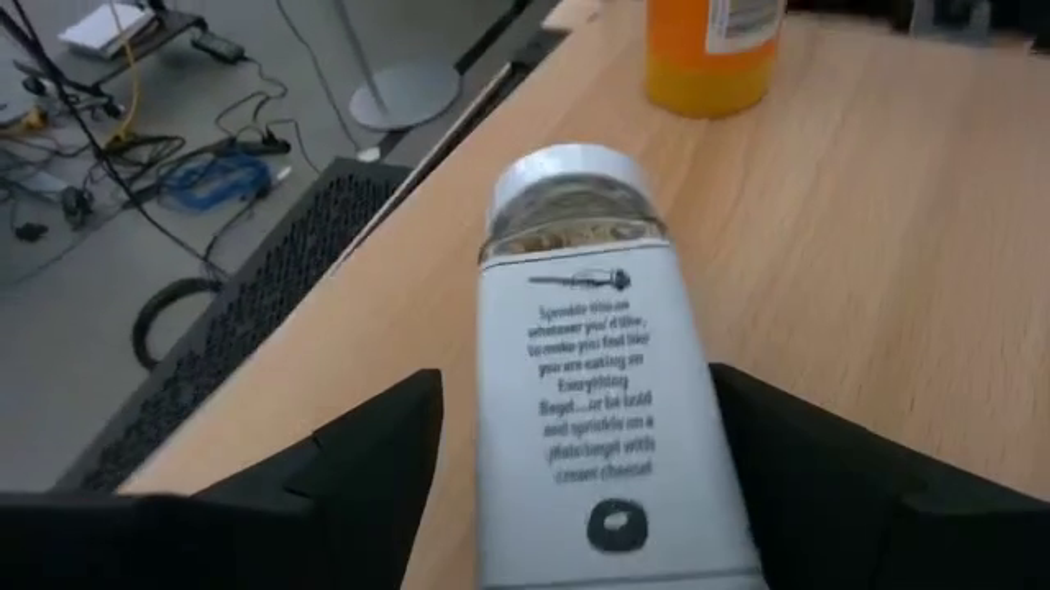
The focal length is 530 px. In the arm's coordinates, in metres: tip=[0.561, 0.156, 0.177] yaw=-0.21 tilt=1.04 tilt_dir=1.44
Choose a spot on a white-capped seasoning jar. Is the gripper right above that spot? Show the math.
White-capped seasoning jar: pixel (594, 385)
Where the gripper would land: (578, 392)
Error right in the picture ≈ 0.004 m
Error up in the picture ≈ -0.008 m
Picture right, in the arm's axes = (cos(yaw), sin(yaw)) = (cos(-0.21), sin(-0.21)) = (0.978, -0.208)
Picture up, in the arm's axes = (-sin(yaw), cos(yaw)) = (0.208, 0.978)
Move = error right × picture right + error up × picture up = 0.004 × (0.978, -0.208) + (-0.008) × (0.208, 0.978) = (0.002, -0.009) m
New position = tip + move = (0.561, 0.156) + (0.002, -0.009) = (0.563, 0.147) m
Length of the move = √(0.002² + (-0.009)²) = 0.009 m
Lined up (within 0.02 m)? 0.009 < 0.02, so yes
